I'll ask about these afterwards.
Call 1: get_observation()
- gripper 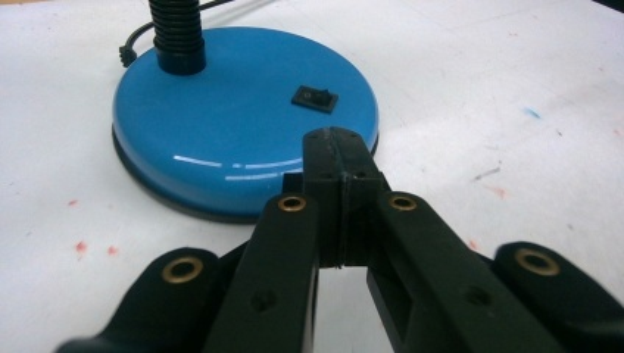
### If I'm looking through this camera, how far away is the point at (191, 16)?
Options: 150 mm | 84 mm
150 mm

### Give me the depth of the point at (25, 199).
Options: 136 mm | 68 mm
136 mm

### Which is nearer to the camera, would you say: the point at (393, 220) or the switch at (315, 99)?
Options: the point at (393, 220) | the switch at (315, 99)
the point at (393, 220)

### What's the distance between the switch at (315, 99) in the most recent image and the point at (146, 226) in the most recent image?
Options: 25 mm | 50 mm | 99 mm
99 mm

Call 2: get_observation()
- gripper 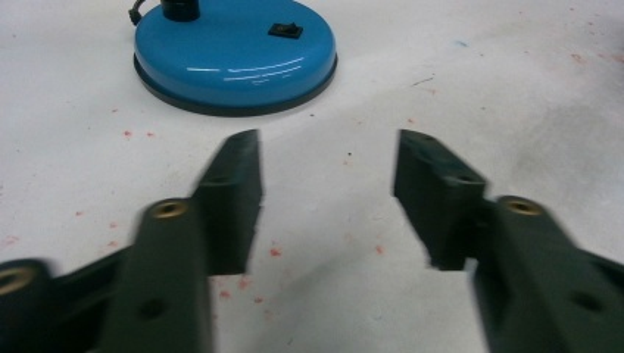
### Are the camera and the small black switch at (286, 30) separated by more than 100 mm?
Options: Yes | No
Yes

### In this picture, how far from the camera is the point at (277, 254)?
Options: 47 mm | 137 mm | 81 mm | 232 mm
137 mm

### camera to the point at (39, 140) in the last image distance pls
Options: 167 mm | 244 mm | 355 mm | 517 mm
167 mm

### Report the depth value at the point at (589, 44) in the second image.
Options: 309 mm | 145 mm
309 mm

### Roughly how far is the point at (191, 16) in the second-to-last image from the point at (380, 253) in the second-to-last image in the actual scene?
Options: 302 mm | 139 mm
139 mm

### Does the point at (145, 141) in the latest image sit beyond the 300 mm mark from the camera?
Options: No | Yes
No

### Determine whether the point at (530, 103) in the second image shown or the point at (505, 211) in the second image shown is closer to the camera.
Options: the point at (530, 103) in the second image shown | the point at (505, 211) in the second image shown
the point at (505, 211) in the second image shown

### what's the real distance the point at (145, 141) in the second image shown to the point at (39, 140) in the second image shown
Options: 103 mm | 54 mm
54 mm

